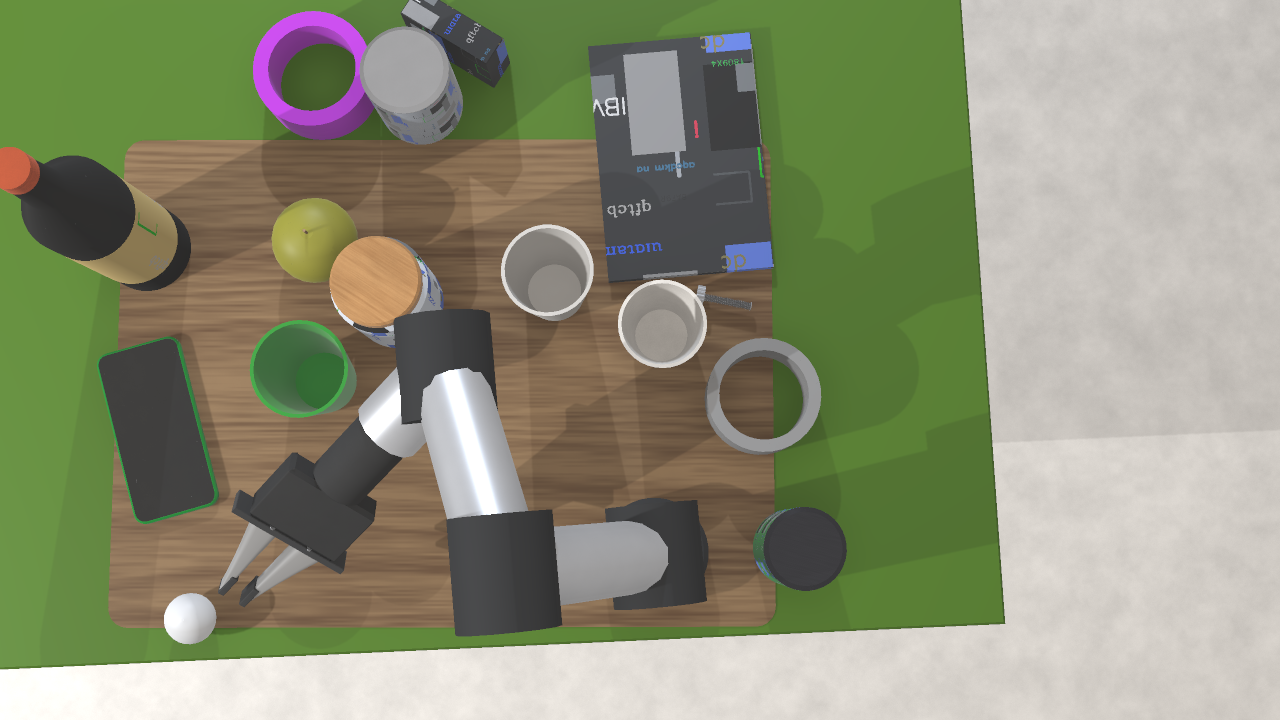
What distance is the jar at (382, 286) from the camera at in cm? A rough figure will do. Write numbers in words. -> one hundred twenty-two centimetres
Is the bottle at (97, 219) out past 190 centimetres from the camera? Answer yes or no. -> no
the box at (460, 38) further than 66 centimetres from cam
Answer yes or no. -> yes
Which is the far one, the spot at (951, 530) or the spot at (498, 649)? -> the spot at (498, 649)
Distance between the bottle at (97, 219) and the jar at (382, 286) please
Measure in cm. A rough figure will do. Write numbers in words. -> twenty-two centimetres
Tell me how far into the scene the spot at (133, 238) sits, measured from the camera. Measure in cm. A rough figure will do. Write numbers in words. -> one hundred twenty-one centimetres
